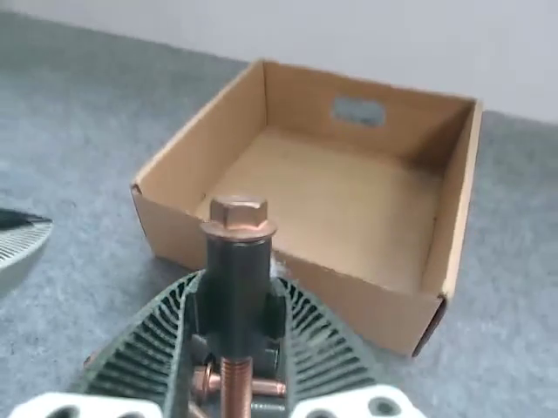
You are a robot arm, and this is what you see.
Relative to the camera, the black sleeve at <234, 279> sits at a depth of 11 cm.
Relative to the camera, the plain pale wall at <392, 36> sits at a depth of 42 cm.
Relative to the camera, the spot at <416, 217> sits at a depth of 32 cm.
Relative to the camera, the spot at <427, 94> sits at a depth of 31 cm.
Relative to the camera, the spot at <426, 73> sits at a depth of 43 cm.
Relative to the camera, the spot at <90, 83> sits at a depth of 48 cm.
Between the spot at <407, 100> and the spot at <64, 41>, the greater distance from the camera belongs to the spot at <64, 41>.
